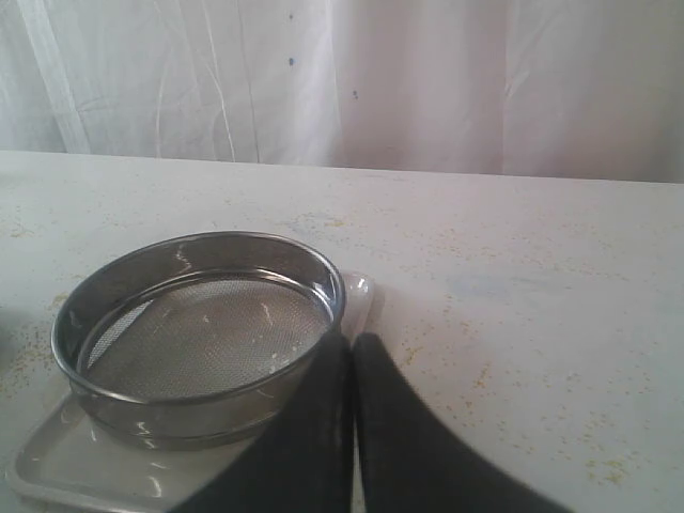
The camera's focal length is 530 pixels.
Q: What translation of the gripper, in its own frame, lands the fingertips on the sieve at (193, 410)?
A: 0.085 meters left, then 0.128 meters down, then 0.151 meters forward
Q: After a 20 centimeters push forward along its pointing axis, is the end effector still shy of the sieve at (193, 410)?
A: no
